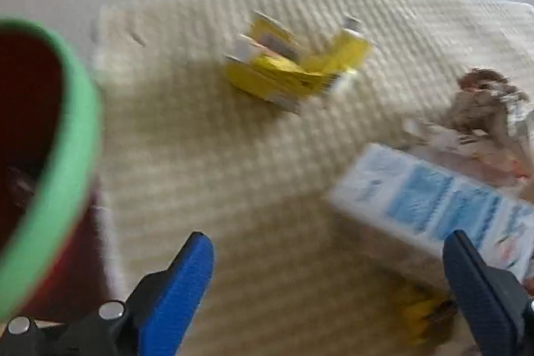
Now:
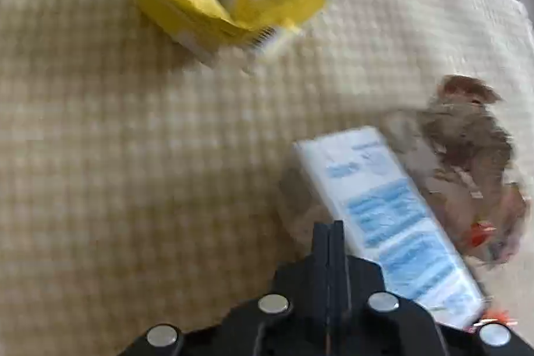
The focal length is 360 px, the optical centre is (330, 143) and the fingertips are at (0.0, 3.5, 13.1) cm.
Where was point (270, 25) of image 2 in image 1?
[334, 72]
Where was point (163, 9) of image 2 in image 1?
[252, 78]
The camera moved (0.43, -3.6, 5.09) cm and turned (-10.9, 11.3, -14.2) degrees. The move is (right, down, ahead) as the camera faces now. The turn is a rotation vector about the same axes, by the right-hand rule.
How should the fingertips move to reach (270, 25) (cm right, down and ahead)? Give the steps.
Match in image 1: (334, 72)
Lens distortion: too large to triangulate
Depth by eye ~ 16.5 cm
Right of the camera ~ -2.9 cm
Down from the camera ~ -5.7 cm
Offset = (right, down, depth) - fingertips = (-2.9, -5.7, 16.5) - (0.0, 3.5, 13.1) = (-2.9, -9.2, 3.4) cm
Is that point where the fingertips would close? no
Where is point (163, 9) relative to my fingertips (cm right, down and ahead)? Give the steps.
Match in image 1: (252, 78)
Lens distortion: too large to triangulate
Depth by eye ~ 15.2 cm
Right of the camera ~ -8.1 cm
Down from the camera ~ -6.5 cm
Offset = (right, down, depth) - fingertips = (-8.1, -6.5, 15.2) - (0.0, 3.5, 13.1) = (-8.1, -10.0, 2.1) cm
Is that point where the fingertips would close? no
